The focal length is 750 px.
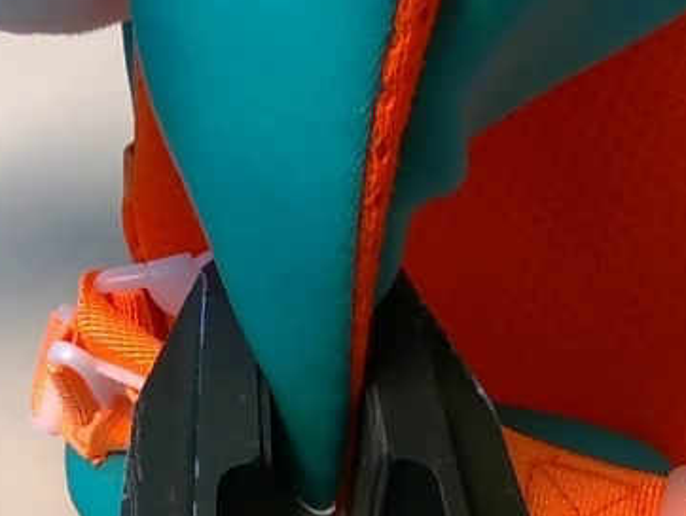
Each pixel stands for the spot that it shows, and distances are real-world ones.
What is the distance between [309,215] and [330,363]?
1.9cm

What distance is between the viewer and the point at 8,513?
0.25 meters

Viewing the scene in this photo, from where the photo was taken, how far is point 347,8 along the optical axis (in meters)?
0.07

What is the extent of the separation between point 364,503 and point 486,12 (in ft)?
0.18

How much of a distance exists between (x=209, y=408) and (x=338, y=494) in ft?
0.08

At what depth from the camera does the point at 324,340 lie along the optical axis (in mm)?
87

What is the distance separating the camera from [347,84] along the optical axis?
71mm

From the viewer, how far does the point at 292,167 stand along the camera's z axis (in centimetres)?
7.8

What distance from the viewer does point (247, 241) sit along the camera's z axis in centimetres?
8.6

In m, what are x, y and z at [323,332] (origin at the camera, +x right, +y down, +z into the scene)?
(-0.003, 0.008, 0.086)

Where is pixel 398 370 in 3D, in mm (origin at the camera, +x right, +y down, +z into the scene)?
(6, 14, 94)

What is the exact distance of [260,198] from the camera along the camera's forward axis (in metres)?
0.08

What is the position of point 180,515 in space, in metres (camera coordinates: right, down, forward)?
(-0.016, 0.025, 0.073)

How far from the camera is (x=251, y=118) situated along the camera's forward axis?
7.8cm

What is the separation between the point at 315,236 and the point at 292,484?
0.04 meters

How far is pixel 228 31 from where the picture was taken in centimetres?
7.5
